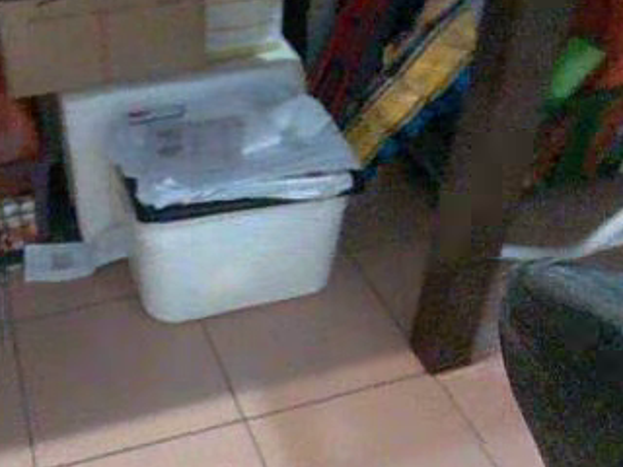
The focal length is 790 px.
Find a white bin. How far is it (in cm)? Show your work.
Position in the image: (222, 263)
Opposite edges: (131, 264), (333, 256)
Size in the image = √((333 - 131)² + (264 - 256)²) = 202 px
True size ≈ 29.9 cm
Distance = focal length · true size / size in the image = 790 · 29.9 / 202 = 116.9 cm
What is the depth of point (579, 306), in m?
0.085
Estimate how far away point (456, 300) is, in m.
1.020
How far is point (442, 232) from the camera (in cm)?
99.3
